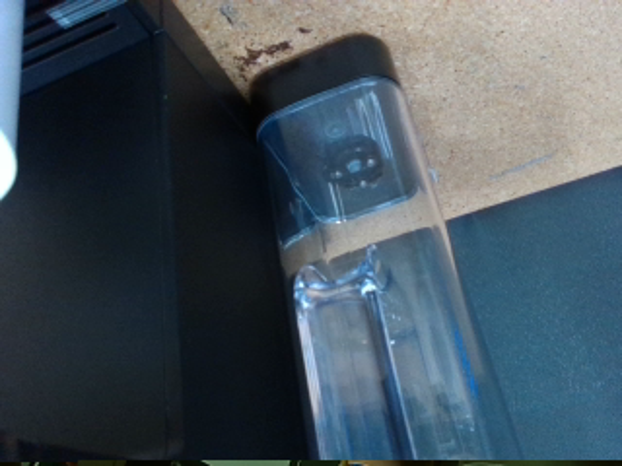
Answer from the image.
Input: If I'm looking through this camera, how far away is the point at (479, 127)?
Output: 37.4cm.
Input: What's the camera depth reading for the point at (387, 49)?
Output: 30.0cm.
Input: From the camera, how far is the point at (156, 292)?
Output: 18.2cm.
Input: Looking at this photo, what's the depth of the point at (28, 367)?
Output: 18.6cm.
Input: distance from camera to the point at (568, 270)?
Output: 42.9cm.
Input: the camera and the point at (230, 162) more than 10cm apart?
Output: Yes.
